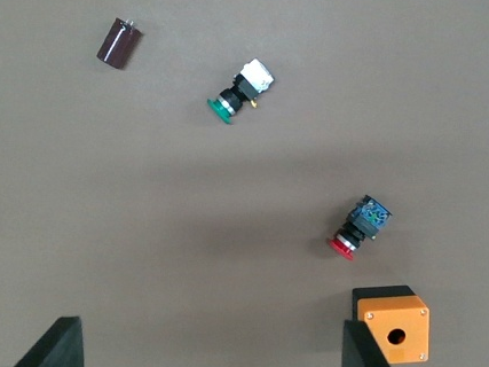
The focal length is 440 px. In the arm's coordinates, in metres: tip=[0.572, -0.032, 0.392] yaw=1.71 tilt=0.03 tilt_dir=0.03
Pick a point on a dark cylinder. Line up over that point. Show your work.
Dark cylinder: at (118, 43)
Spot straight below the gripper: (234, 170)
Offset right in the picture ~ -0.129 m
Offset up in the picture ~ 0.153 m
Picture right, in the arm's axes = (cos(yaw), sin(yaw)) = (cos(1.71), sin(1.71)) = (-0.139, 0.990)
Picture up, in the arm's axes = (-sin(yaw), cos(yaw)) = (-0.990, -0.139)
Move = offset right * picture right + offset up * picture up = -0.129 * (-0.139, 0.990) + 0.153 * (-0.990, -0.139) = (-0.134, -0.149) m
Goal = tip + move = (0.572, -0.032) + (-0.134, -0.149) = (0.438, -0.181) m
Distance to move = sqrt((-0.134)**2 + (-0.149)**2) = 0.200 m
Lined up before the move (within 0.02 m)? 0.200 >= 0.02, so no
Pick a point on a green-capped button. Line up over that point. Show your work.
Green-capped button: at (239, 92)
Spot straight below the gripper: (234, 170)
Offset right in the picture ~ 0.008 m
Offset up in the picture ~ 0.096 m
Picture right, in the arm's axes = (cos(yaw), sin(yaw)) = (cos(1.71), sin(1.71)) = (-0.139, 0.990)
Picture up, in the arm's axes = (-sin(yaw), cos(yaw)) = (-0.990, -0.139)
Move = offset right * picture right + offset up * picture up = 0.008 * (-0.139, 0.990) + 0.096 * (-0.990, -0.139) = (-0.096, -0.005) m
Goal = tip + move = (0.572, -0.032) + (-0.096, -0.005) = (0.476, -0.037) m
Distance to move = sqrt((-0.096)**2 + (-0.005)**2) = 0.096 m
Lined up before the move (within 0.02 m)? 0.096 >= 0.02, so no
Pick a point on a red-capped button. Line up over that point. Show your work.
Red-capped button: at (360, 228)
Spot straight below the gripper: (234, 170)
Offset right in the picture ~ 0.152 m
Offset up in the picture ~ -0.070 m
Picture right, in the arm's axes = (cos(yaw), sin(yaw)) = (cos(1.71), sin(1.71)) = (-0.139, 0.990)
Picture up, in the arm's axes = (-sin(yaw), cos(yaw)) = (-0.990, -0.139)
Move = offset right * picture right + offset up * picture up = 0.152 * (-0.139, 0.990) + (-0.070) * (-0.990, -0.139) = (0.048, 0.160) m
Goal = tip + move = (0.572, -0.032) + (0.048, 0.160) = (0.620, 0.128) m
Distance to move = sqrt(0.048**2 + 0.160**2) = 0.167 m
Lined up before the move (within 0.02 m)? 0.167 >= 0.02, so no
